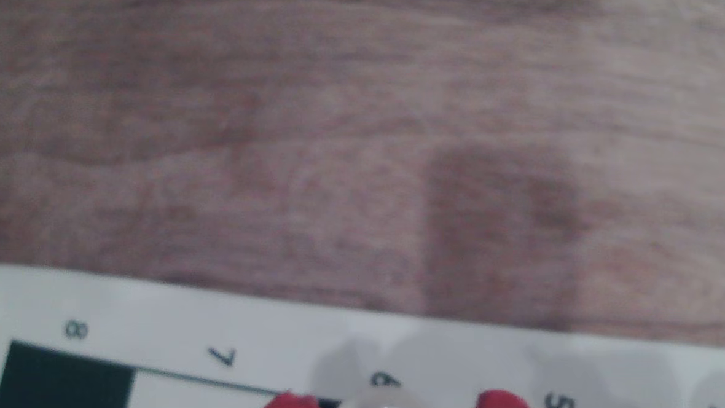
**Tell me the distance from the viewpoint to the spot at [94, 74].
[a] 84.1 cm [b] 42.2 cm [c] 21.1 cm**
[c]

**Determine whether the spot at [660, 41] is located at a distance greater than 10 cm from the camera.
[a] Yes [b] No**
[a]

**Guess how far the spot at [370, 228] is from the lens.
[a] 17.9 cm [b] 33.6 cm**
[a]

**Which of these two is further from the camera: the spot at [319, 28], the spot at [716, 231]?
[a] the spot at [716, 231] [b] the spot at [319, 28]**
[b]

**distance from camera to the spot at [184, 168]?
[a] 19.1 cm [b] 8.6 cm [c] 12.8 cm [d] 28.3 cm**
[a]

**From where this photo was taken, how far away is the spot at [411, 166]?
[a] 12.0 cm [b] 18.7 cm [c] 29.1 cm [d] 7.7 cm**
[b]

